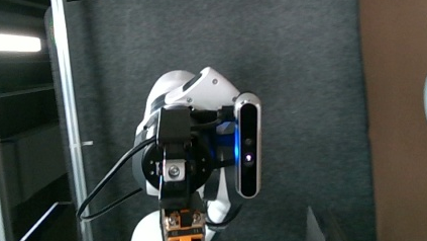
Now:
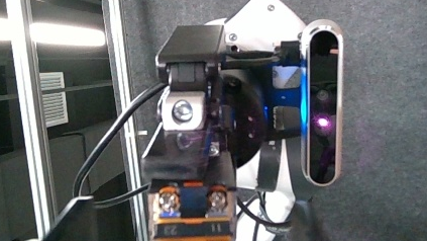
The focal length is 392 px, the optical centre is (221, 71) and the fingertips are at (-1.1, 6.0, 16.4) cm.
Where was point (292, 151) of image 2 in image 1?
[228, 173]
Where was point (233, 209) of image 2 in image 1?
[203, 221]
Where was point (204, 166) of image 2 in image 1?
[188, 200]
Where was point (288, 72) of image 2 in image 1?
[226, 124]
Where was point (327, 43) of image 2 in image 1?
[252, 108]
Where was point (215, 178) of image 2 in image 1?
[194, 206]
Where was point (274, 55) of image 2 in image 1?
[217, 117]
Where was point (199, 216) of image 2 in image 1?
[188, 225]
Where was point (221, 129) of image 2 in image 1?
[191, 174]
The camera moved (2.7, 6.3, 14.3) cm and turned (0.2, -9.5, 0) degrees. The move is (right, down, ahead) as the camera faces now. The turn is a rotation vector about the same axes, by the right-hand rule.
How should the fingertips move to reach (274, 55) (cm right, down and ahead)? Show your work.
Same point in image 1: (217, 117)
Lens distortion: small
Corrected for the turn = (217, 117) rotated by (-0.2, 9.5, 0) degrees = (283, 119)
Shift in y = 119 − 55 = 64 px
Pixels from centre = 119 − 71 = 48 px
Depth = (focal length × move down − pixels from centre × move ahead) / shift = (392 × 6.3 − 48 × 14.3) / 64 = (2469.6 − 686.4) / 64 = 1783.2 / 64 = 27.9 cm
Right of the camera = (x − centre x) × depth / focal length = (274 − 221) × 27.9 / 392 = 3.8 cm
Down from the camera = (y − centre y) × depth / focal length = (55 − 71) × 27.9 / 392 = -1.1 cm
From the fingertips = (right, down, depth) − fingertips = (3.8, -1.1, 27.9) − (-1.1, 6.0, 16.4) = (4.9, -7.1, 11.5) cm
Between the fingers? no
